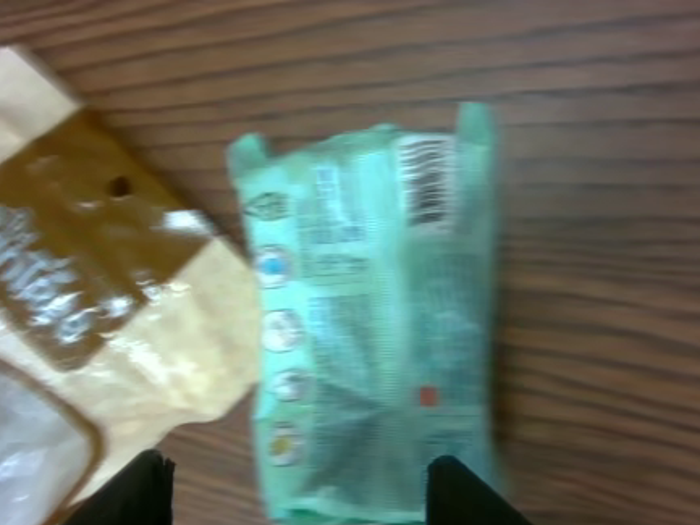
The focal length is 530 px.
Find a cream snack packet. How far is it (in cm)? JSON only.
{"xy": [52, 268], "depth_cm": 16.6}
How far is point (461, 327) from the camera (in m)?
0.144
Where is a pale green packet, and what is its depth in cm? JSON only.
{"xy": [369, 209], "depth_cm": 14.7}
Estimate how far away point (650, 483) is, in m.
0.153
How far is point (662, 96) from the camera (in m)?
0.143
